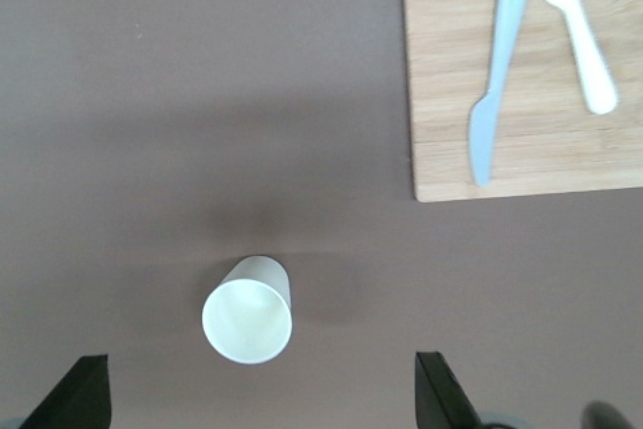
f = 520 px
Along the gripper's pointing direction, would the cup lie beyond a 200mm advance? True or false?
True
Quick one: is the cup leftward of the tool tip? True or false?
True
